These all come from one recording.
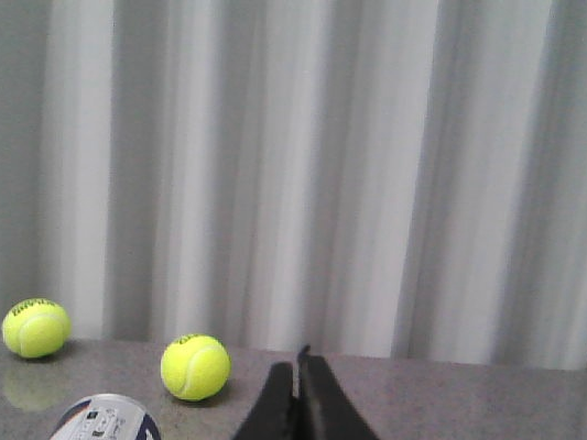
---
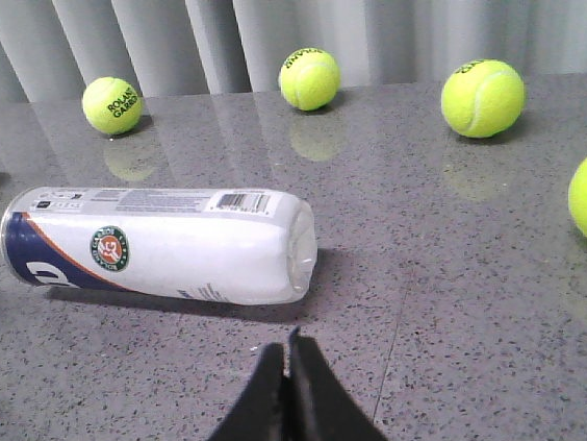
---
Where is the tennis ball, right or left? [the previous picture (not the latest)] Left.
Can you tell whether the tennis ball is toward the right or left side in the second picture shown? Right.
